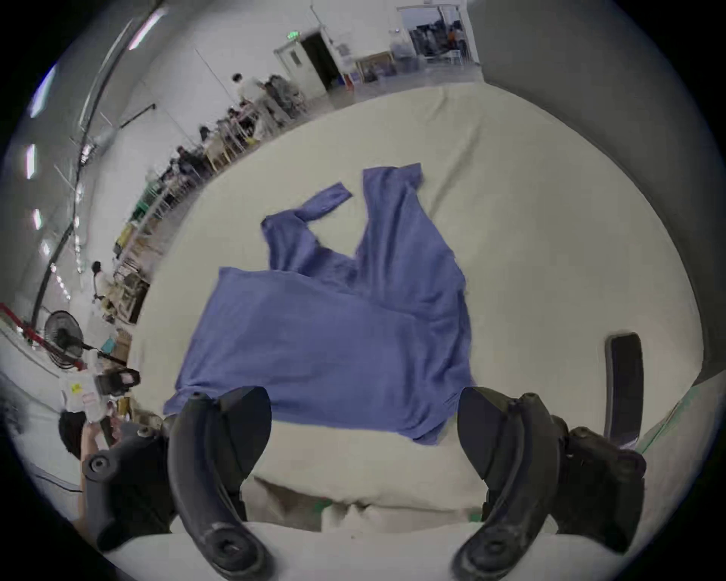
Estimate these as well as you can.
Taking depth into account, point 238,134 and point 286,418 are 5771 millimetres apart.
Taking depth into account, point 342,188 and point 205,135 are 5335 millimetres apart.
Taking depth into account, point 504,432 and point 188,200 are 6670 millimetres apart.
The depth of point 238,134 is 3562 millimetres.
The z-distance from the camera to point 504,432 is 91 millimetres.
Point 205,135 is at a depth of 3038 millimetres.
From where the picture was taken, point 342,188 is about 453 millimetres away.
Point 188,200 appears at a camera distance of 4116 millimetres.
